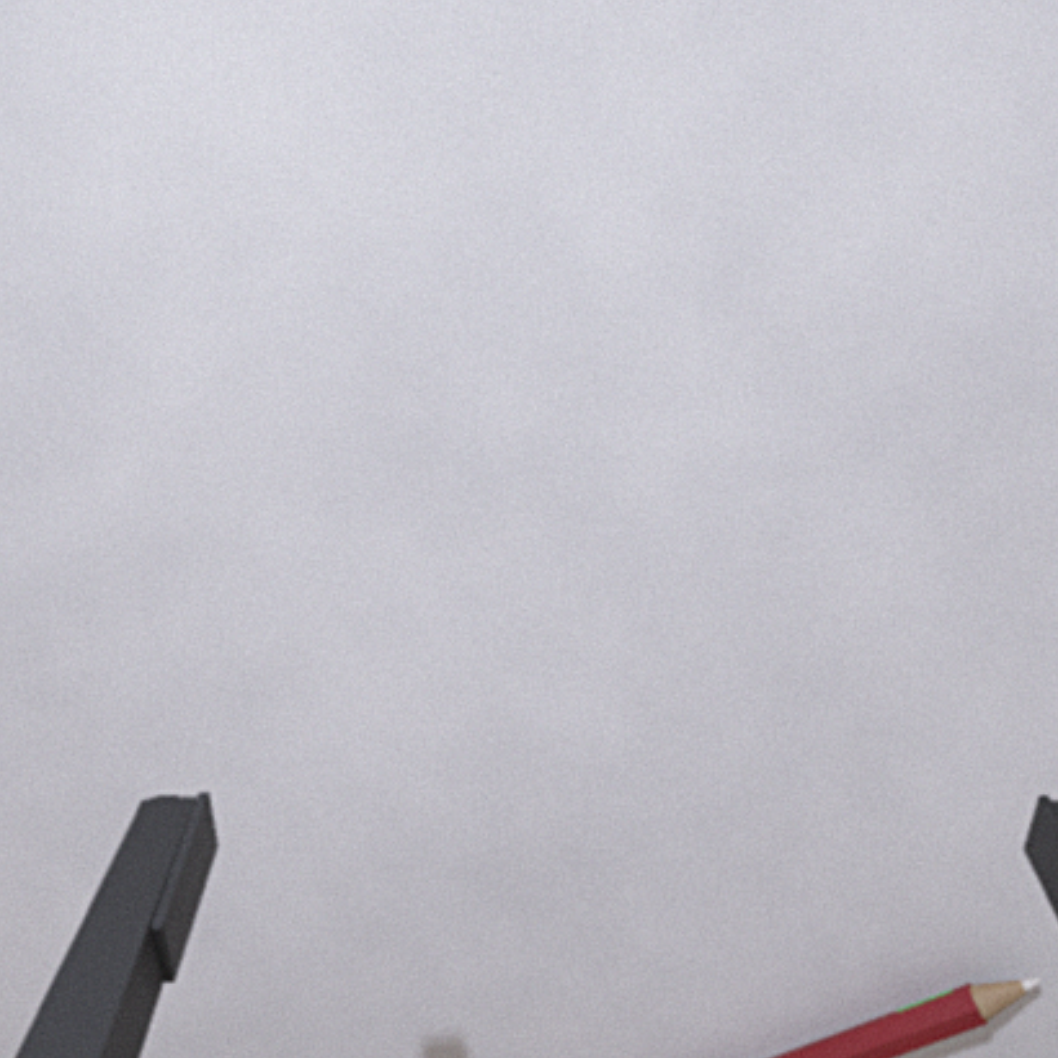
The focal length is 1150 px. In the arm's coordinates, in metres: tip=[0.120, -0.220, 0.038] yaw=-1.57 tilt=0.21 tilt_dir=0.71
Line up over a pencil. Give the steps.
Pencil: at (850, 1051)
Spot straight below the gripper: (647, 605)
Gap right in the image: about 0.043 m
Gap up in the image: about -0.089 m
Image right, in the arm's axes = (cos(yaw), sin(yaw)) = (cos(-1.57), sin(-1.57)) = (0.001, -1.000)
Image up, in the arm's axes = (-sin(yaw), cos(yaw)) = (1.000, 0.001)
Move = gap right * image right + gap up * image up = 0.043 * (0.001, -1.000) + (-0.089) * (1.000, 0.001) = (-0.089, -0.043) m
New position = tip + move = (0.120, -0.220) + (-0.089, -0.043) = (0.031, -0.263) m
Distance to move = sqrt((-0.089)^2 + (-0.043)^2) = 0.099 m
Already lined up (within 0.02 m)? 0.099 >= 0.02, so no
